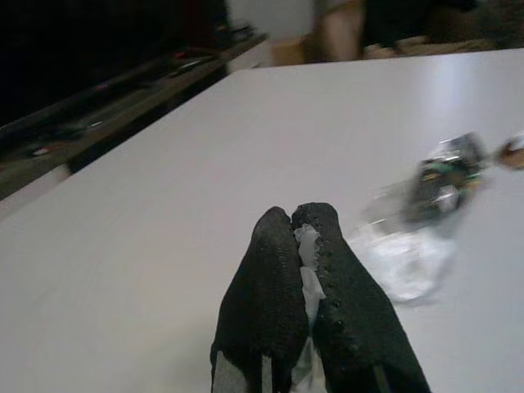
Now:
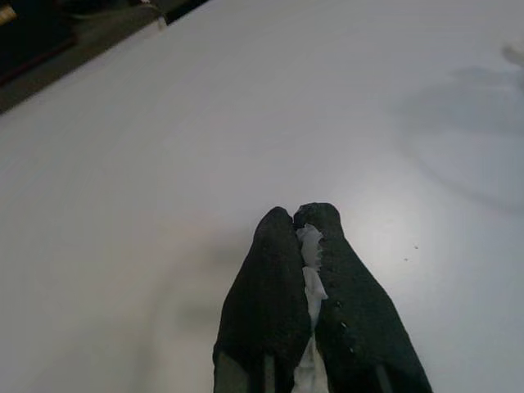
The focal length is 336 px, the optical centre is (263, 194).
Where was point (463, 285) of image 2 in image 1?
out of view
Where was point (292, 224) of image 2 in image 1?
on the gripper
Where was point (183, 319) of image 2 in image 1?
out of view
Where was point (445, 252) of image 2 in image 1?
out of view
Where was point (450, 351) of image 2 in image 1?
out of view
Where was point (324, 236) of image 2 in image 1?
on the gripper
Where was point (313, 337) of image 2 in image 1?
on the gripper
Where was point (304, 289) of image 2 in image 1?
on the gripper
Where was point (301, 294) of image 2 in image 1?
on the gripper
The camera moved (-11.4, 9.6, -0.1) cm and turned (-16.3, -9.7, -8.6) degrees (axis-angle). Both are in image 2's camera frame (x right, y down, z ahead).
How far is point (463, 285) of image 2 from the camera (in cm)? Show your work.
Match in image 1: out of view, so can't triangulate
Depth ≈ 16.2 cm
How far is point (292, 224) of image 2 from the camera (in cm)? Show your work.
Match in image 1: it moves with the camera, so can't triangulate
Depth ≈ 8.7 cm
